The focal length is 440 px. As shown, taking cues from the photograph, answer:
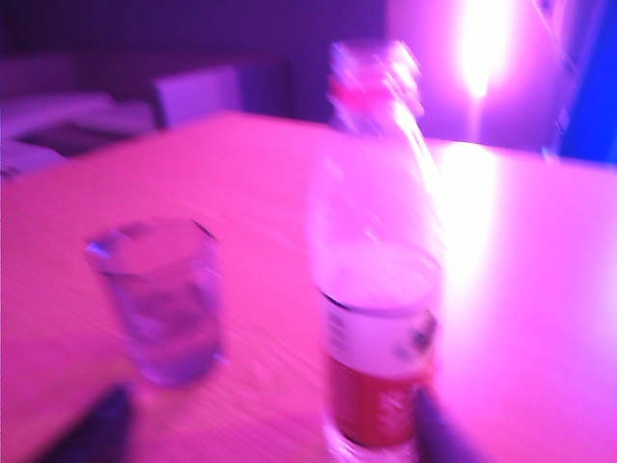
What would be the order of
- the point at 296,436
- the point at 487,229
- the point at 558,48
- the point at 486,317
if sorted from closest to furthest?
the point at 296,436
the point at 486,317
the point at 487,229
the point at 558,48

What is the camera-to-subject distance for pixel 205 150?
2.775ft

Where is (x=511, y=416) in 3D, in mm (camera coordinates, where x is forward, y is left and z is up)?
(301, -135, -127)

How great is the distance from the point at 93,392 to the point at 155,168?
508 millimetres

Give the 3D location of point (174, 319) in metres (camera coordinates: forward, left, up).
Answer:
(0.302, 0.096, -0.062)

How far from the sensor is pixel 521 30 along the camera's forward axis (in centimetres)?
126.5

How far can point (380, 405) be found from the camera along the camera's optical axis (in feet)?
0.697

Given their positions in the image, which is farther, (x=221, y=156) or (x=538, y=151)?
(x=538, y=151)

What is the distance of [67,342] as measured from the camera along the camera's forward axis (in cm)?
37.9

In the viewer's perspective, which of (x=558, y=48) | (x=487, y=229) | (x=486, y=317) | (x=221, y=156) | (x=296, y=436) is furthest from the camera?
(x=558, y=48)

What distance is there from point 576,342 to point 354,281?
0.894 ft

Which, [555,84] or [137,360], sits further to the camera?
[555,84]

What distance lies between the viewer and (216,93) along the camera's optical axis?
1842mm

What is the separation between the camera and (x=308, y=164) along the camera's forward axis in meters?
0.762

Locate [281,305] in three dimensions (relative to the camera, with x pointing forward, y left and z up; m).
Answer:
(0.415, 0.030, -0.071)

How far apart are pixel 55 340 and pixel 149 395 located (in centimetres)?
12.0

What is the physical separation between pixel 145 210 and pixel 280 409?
15.73 inches

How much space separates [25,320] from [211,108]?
1.563 m

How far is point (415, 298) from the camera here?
0.612 ft

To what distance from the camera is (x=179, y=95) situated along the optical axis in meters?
1.718

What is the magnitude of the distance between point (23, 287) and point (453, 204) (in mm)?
520

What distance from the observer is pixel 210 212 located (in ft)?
1.970
